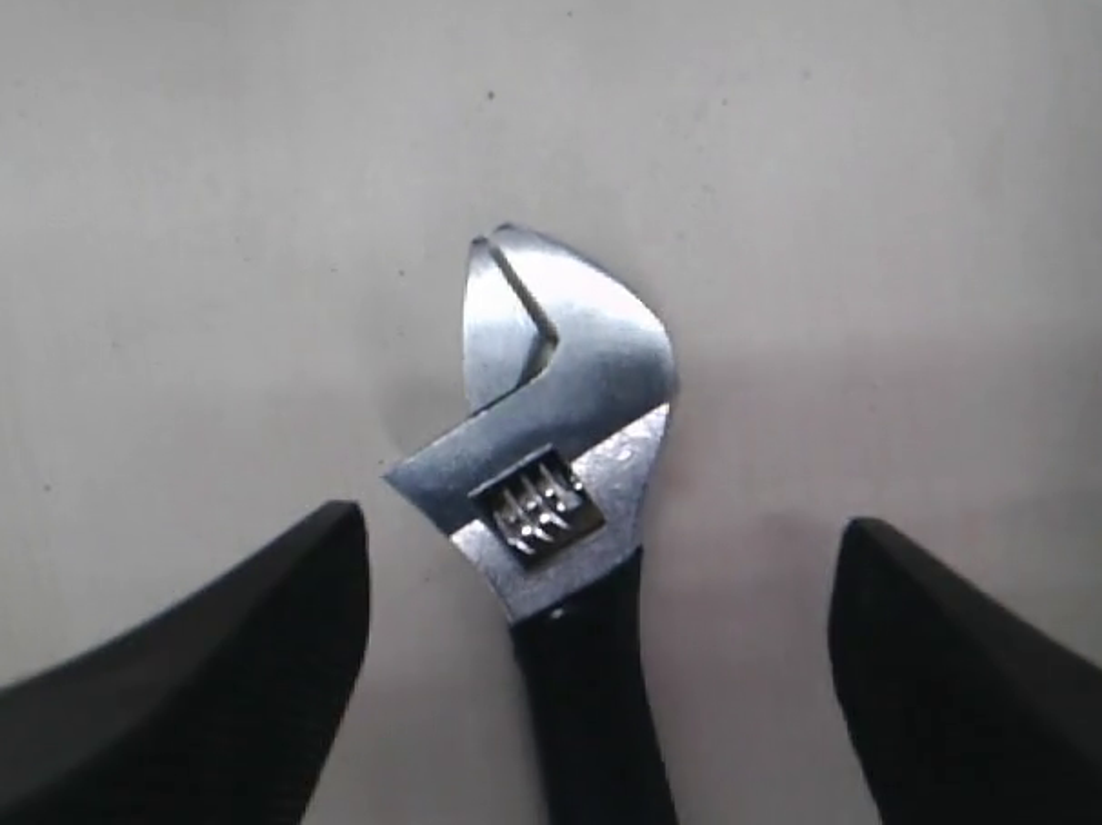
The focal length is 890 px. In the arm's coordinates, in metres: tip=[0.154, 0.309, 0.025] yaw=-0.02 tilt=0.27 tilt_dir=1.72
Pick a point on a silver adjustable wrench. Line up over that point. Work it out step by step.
Silver adjustable wrench: pixel (535, 484)
Spot straight below the gripper: (593, 552)
Offset right in the picture ≈ -0.010 m
Offset up in the picture ≈ 0.011 m
Picture right, in the arm's axes = (cos(yaw), sin(yaw)) = (cos(-0.02), sin(-0.02)) = (1.000, -0.020)
Picture up, in the arm's axes = (-sin(yaw), cos(yaw)) = (0.020, 1.000)
Move = offset right · picture right + offset up · picture up = -0.010 · (1.000, -0.020) + 0.011 · (0.020, 1.000) = (-0.010, 0.011) m
Target = tip + move = (0.154, 0.309) + (-0.010, 0.011) = (0.144, 0.320) m
Length of the move = √((-0.010)² + 0.011²) = 0.015 m
Lined up already (within 0.02 m)? 0.015 < 0.02, so yes
